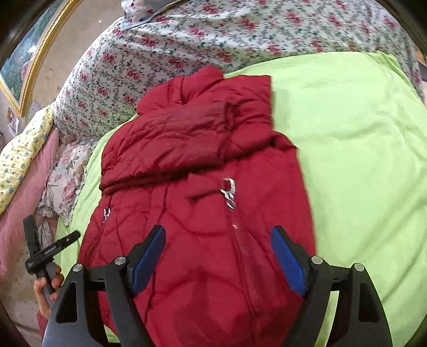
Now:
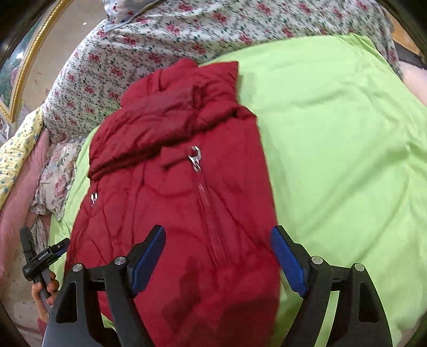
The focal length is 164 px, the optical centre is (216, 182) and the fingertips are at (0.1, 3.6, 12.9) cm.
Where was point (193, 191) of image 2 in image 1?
[228, 234]
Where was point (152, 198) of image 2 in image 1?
[177, 231]
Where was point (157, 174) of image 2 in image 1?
[182, 203]
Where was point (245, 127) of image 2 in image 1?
[286, 161]
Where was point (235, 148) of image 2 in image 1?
[277, 187]
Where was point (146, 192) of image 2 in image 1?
[169, 222]
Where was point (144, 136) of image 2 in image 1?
[167, 157]
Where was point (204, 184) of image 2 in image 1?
[241, 226]
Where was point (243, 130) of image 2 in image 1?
[284, 165]
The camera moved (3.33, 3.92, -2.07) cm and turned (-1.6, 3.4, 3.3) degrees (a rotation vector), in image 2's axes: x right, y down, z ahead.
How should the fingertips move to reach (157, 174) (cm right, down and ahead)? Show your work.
Match in image 1: (182, 203)
Lens distortion: small
With the camera's turn undone = (182, 203) rotated by (1.6, -3.4, -3.3) degrees = (173, 201)
Disparity in y = 201 − 174 = 27 px
Pixels from centre = 201 − 182 = 19 px
Depth = (focal length × move down − pixels from centre × move ahead) ÷ disparity = (164 × 3.92 − 19 × (-2.07)) ÷ 27 = (642.88 − (-39.33)) ÷ 27 = 682.21 ÷ 27 = 25.3 cm
Right of the camera ≈ -9.6 cm
Down from the camera ≈ -1.3 cm
Offset = (right, down, depth) − fingertips = (-9.6, -1.3, 25.3) − (0.1, 3.6, 12.9) = (-9.7, -4.9, 12.4) cm
Would the fingertips close on that exact spot? no
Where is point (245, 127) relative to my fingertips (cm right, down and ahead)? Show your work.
Match in image 1: (286, 161)
Lens distortion: too large to triangulate
Estimated depth ≈ 20.5 cm
Right of the camera ≈ 3.8 cm
Down from the camera ≈ -7.2 cm
Offset = (right, down, depth) − fingertips = (3.8, -7.2, 20.5) − (0.1, 3.6, 12.9) = (3.7, -10.8, 7.6) cm
Would the fingertips close on that exact spot? no
